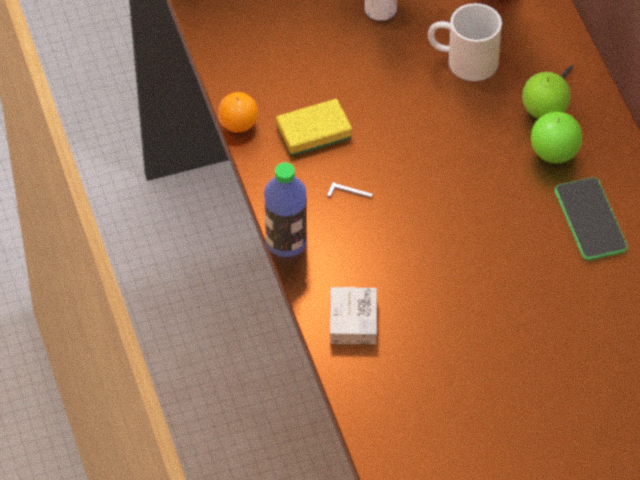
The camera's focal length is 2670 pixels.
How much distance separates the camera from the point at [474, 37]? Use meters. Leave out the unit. 4.44
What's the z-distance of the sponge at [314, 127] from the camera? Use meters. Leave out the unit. 4.31
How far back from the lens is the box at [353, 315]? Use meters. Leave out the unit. 4.08
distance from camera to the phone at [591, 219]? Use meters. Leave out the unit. 4.22
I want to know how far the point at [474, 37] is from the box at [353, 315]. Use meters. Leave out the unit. 0.61
